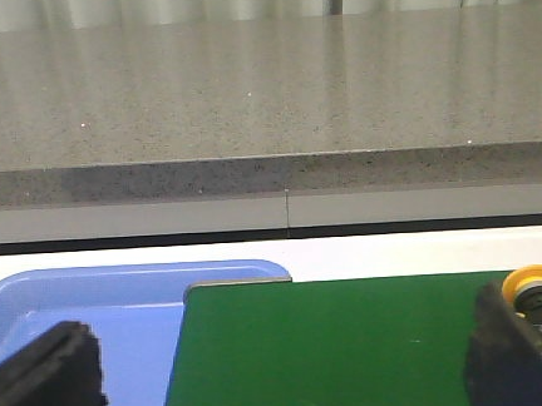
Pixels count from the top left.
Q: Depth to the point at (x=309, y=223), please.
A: 0.633 m
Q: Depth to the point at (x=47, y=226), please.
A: 0.630 m
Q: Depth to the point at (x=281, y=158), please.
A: 0.587 m
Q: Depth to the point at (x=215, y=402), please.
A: 0.348 m
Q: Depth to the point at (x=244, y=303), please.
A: 0.427 m
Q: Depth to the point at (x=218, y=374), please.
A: 0.368 m
